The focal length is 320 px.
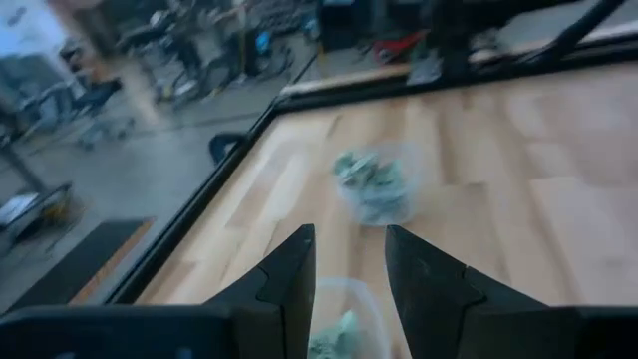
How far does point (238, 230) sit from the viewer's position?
1.296 feet

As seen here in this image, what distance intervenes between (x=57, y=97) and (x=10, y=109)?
1.388ft

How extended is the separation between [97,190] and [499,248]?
10.251 ft

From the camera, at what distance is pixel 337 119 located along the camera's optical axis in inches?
23.09

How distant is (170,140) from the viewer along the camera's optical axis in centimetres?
321.3

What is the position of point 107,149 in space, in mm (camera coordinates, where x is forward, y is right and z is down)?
(3490, -2341, -364)

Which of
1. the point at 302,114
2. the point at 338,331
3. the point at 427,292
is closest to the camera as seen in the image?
the point at 427,292

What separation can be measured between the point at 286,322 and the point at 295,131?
546mm

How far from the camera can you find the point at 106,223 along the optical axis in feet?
7.115

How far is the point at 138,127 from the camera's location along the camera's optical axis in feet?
12.314

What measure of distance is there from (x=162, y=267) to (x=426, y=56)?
1.791 ft

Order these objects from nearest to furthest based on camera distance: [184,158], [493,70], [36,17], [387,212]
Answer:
[387,212], [493,70], [184,158], [36,17]

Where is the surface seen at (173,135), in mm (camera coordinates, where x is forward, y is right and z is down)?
(3310, -1522, -487)

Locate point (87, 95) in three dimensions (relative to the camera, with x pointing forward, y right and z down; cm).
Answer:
(372.9, -274.0, -101.8)

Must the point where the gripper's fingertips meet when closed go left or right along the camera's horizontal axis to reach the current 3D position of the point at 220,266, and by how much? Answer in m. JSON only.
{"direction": "left", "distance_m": 0.120}

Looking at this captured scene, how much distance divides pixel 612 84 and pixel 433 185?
31.2cm

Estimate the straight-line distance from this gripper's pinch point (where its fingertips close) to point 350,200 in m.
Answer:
0.207

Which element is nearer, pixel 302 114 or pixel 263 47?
pixel 302 114

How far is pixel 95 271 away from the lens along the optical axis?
176.5 cm

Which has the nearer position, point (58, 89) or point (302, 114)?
point (302, 114)

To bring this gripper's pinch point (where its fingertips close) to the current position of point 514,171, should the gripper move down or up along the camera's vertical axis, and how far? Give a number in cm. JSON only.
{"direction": "up", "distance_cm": 3.2}

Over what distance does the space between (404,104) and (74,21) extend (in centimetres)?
449.5

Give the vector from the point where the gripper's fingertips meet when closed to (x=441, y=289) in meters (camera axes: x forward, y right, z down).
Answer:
(-0.043, 0.014, 0.003)

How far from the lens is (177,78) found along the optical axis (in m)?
3.831

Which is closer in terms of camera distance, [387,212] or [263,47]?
[387,212]

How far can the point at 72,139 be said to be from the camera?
3781 millimetres

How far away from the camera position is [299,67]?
11.766ft
